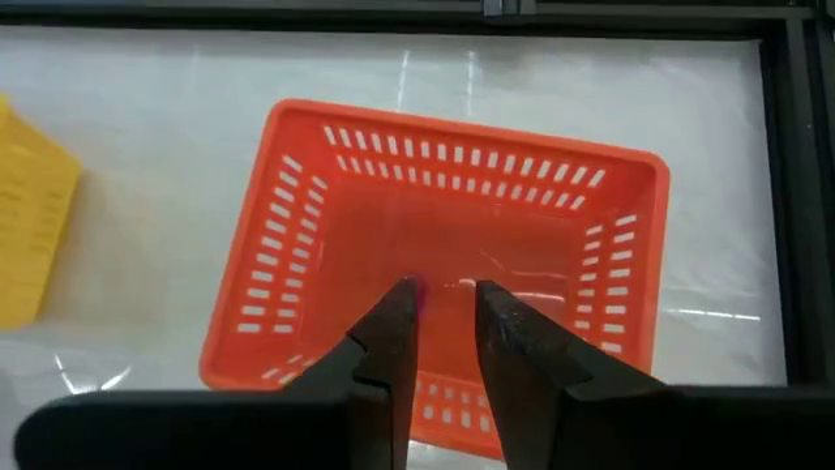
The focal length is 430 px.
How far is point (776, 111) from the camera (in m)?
0.205
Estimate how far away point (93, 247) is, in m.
0.225
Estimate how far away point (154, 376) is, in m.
0.209
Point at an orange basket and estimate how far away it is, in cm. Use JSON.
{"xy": [393, 195], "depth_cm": 21.5}
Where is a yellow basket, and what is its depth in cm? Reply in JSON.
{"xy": [39, 169], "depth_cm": 20.1}
